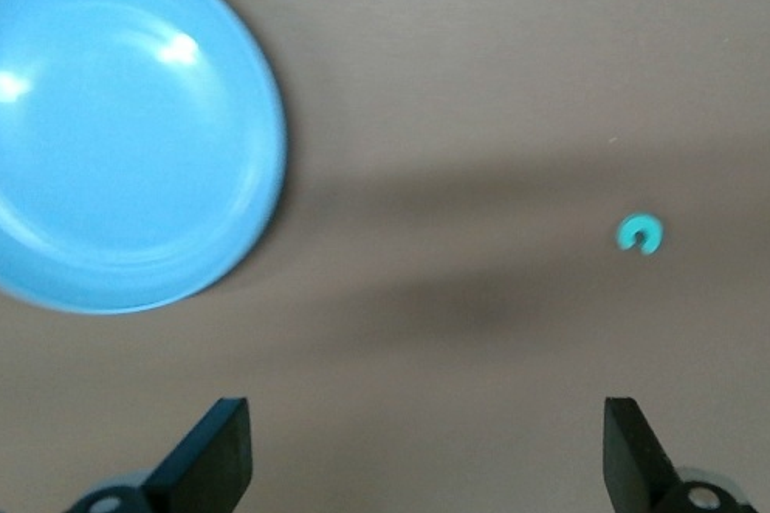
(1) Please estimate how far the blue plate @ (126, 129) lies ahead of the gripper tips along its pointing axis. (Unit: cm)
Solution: 17.3 centimeters.
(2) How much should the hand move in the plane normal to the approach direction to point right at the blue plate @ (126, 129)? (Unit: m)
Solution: Left by 0.179 meters / up by 0.077 meters.
